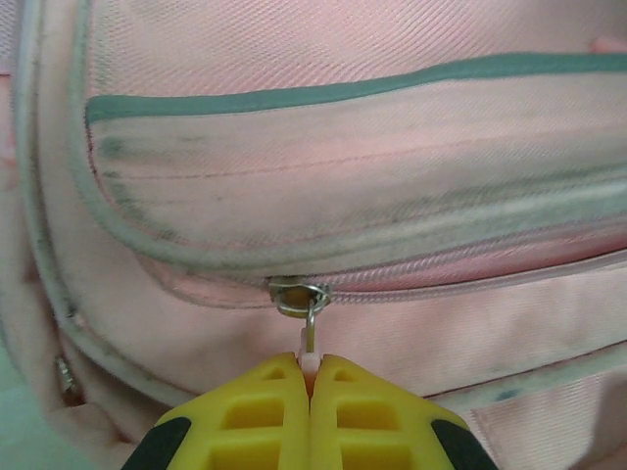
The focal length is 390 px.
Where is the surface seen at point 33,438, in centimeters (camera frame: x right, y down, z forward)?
(-10.3, 7.5, 14.3)

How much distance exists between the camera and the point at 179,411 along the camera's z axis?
6.7 centimetres

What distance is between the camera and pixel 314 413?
6.6 centimetres

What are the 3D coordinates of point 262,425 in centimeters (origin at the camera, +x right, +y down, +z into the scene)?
(-0.9, 3.6, 7.4)

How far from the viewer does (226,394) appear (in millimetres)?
73

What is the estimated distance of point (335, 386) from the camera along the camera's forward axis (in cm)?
7.6

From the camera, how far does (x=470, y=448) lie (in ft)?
0.185

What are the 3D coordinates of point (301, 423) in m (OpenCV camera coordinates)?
(-0.001, 0.031, 0.063)

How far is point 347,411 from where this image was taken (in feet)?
0.236

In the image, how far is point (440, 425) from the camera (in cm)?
6.2

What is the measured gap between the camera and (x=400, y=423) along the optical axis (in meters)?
0.065

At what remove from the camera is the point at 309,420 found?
65 mm
